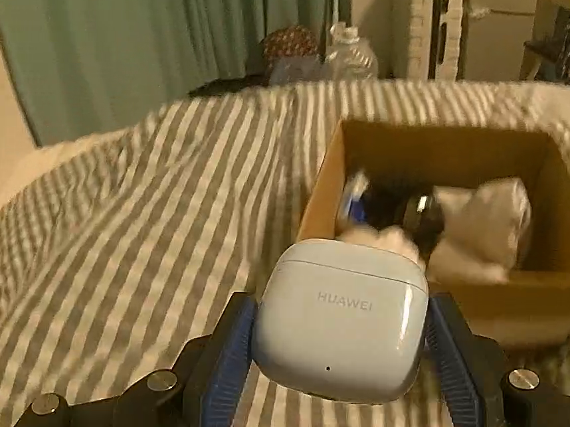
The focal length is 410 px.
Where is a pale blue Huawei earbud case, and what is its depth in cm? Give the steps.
Position in the image: (339, 322)
Opposite edges: (260, 299), (424, 325)
Span in the image = sqrt((424 - 260)^2 + (325 - 299)^2) = 166 px
Real span: about 4.5 cm
Depth = focal length * real span / span in the image = 410 * 4.5 / 166 = 11.1 cm
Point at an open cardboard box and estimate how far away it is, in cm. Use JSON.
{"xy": [555, 299], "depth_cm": 24.7}
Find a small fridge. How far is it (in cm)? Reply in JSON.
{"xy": [496, 16], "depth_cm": 180.5}
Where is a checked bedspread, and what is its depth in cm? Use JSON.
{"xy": [123, 275], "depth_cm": 25.6}
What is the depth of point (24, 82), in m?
0.640
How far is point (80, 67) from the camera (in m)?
0.927
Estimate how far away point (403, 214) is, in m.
0.386
